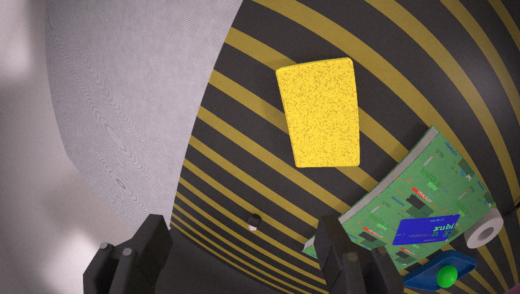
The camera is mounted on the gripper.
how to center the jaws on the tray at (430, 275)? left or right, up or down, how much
right by 34.0 centimeters and down by 23.4 centimeters
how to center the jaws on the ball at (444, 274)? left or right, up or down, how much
right by 32.6 centimeters and down by 19.1 centimeters
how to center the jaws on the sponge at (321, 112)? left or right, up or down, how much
right by 6.1 centimeters and up by 4.8 centimeters
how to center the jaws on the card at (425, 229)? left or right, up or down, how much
right by 21.4 centimeters and down by 7.9 centimeters
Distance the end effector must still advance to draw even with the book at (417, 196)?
approx. 5.0 centimeters
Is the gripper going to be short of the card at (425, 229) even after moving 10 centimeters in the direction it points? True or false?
false
